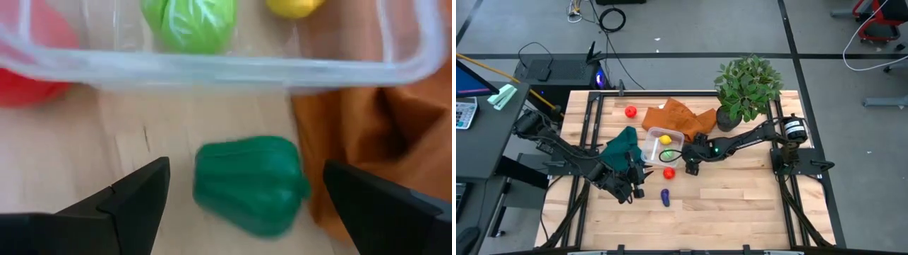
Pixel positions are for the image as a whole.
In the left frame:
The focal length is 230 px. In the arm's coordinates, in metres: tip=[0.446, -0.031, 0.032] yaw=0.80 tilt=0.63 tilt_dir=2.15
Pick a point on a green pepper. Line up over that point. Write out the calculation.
Green pepper: at (251, 185)
Going straight down, the gripper lands at: (246, 169)
Gap right in the picture ≈ 0.000 m
Gap up in the picture ≈ -0.007 m
Picture right, in the arm's axes = (cos(yaw), sin(yaw)) = (cos(0.80), sin(0.80)) = (0.697, 0.717)
Picture up, in the arm's axes = (-sin(yaw), cos(yaw)) = (-0.717, 0.697)
Move = gap right × picture right + gap up × picture up = 0.000 × (0.697, 0.717) + (-0.007) × (-0.717, 0.697) = (0.005, -0.005) m
Goal = tip + move = (0.446, -0.031) + (0.005, -0.005) = (0.451, -0.036) m
Length of the move = √(0.005² + (-0.005)²) = 0.007 m
Lined up before the move (within 0.02 m)? 0.007 < 0.02, so yes
